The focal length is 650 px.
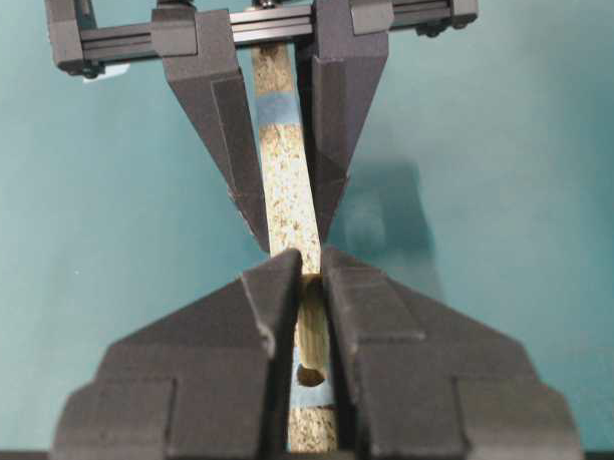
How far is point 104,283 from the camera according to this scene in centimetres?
30.9

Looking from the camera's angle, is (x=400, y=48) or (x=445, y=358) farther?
(x=400, y=48)

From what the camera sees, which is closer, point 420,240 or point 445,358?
point 445,358

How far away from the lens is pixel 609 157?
0.31 meters

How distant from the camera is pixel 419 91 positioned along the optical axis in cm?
35.4

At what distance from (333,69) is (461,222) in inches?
4.80

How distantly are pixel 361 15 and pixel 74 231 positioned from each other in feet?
0.66

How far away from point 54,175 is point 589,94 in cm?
29.0

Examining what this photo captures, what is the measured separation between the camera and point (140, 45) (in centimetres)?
20.5

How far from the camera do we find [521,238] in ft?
0.94

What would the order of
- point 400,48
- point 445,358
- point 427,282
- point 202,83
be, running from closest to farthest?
point 445,358, point 202,83, point 427,282, point 400,48

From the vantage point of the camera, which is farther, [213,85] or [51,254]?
[51,254]

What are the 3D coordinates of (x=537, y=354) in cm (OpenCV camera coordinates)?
(8.7, 4.7, 24.7)

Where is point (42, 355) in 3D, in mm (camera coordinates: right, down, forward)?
(-118, 56, 290)

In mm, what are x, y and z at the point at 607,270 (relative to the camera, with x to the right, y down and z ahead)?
(122, 16, 266)

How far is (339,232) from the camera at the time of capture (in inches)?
11.91

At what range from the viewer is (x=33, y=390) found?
0.28 metres

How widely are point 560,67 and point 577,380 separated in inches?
7.26

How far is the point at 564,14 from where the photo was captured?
1.205 ft

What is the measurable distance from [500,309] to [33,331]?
20.7 centimetres

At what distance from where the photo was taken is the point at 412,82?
35.8 cm

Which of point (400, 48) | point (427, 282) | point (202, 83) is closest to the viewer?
point (202, 83)

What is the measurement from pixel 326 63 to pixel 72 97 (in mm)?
261
